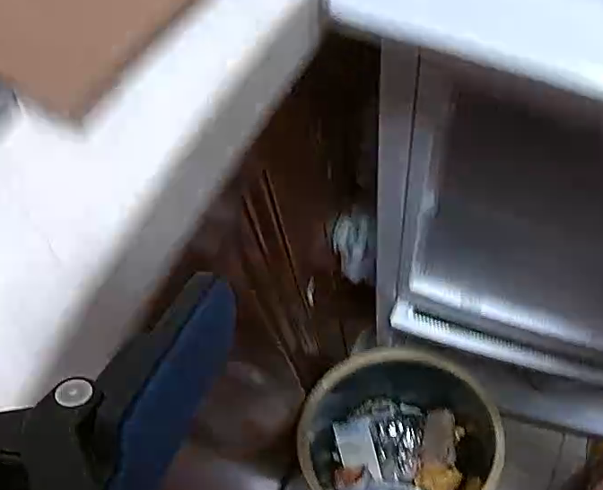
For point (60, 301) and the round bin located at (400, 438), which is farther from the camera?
The round bin located at (400, 438) lies farther out.
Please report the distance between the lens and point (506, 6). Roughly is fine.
21 centimeters from the camera.
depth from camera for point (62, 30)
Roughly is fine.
The depth is 21 centimeters.
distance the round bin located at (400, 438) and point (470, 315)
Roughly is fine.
I'd say 34 centimeters.
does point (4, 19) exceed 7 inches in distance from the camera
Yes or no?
Yes
